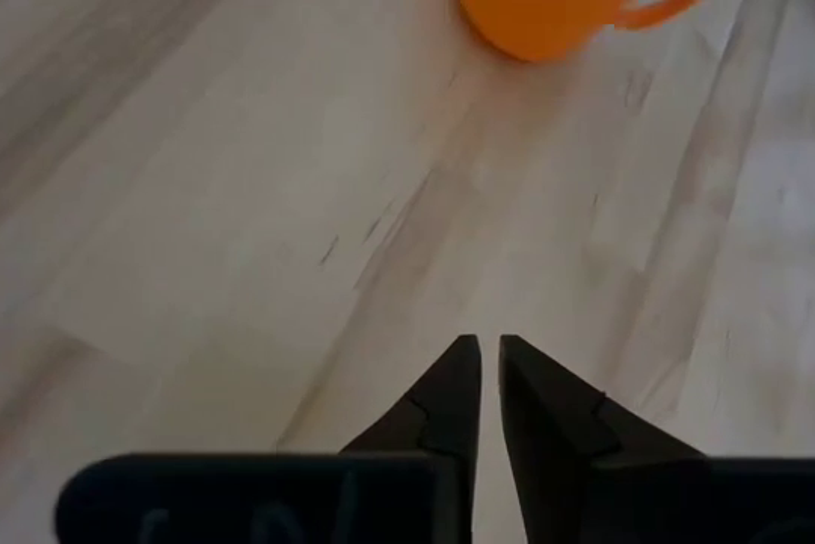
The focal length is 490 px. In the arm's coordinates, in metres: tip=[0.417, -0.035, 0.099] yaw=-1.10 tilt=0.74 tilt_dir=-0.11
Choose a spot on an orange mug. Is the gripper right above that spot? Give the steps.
Orange mug: at (538, 29)
Spot straight below the gripper: (359, 382)
Offset right in the picture ≈ 0.070 m
Offset up in the picture ≈ 0.168 m
Picture right, in the arm's axes = (cos(yaw), sin(yaw)) = (cos(-1.10), sin(-1.10)) = (0.454, -0.891)
Picture up, in the arm's axes = (-sin(yaw), cos(yaw)) = (0.891, 0.454)
Move = offset right × picture right + offset up × picture up = 0.070 × (0.454, -0.891) + 0.168 × (0.891, 0.454) = (0.181, 0.014) m
Target = tip + move = (0.417, -0.035) + (0.181, 0.014) = (0.598, -0.021) m
Length of the move = √(0.181² + 0.014²) = 0.182 m
Lined up (within 0.02 m)? 0.182 ≥ 0.02, so no
